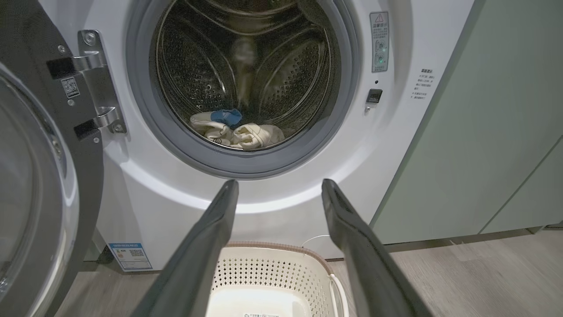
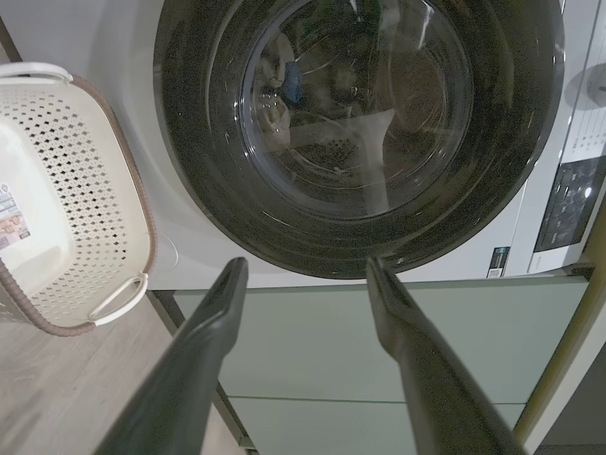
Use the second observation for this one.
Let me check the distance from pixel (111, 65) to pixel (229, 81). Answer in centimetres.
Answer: Approximately 17.0 centimeters.
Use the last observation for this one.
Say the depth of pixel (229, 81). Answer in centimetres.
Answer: 39.4 centimeters from the camera.
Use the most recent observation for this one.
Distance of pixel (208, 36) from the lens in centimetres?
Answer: 34.8 centimeters.
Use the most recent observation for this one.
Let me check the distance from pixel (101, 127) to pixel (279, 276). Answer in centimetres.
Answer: ~38.0 centimeters
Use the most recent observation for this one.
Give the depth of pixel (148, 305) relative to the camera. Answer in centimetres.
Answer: 74.7 centimeters from the camera.
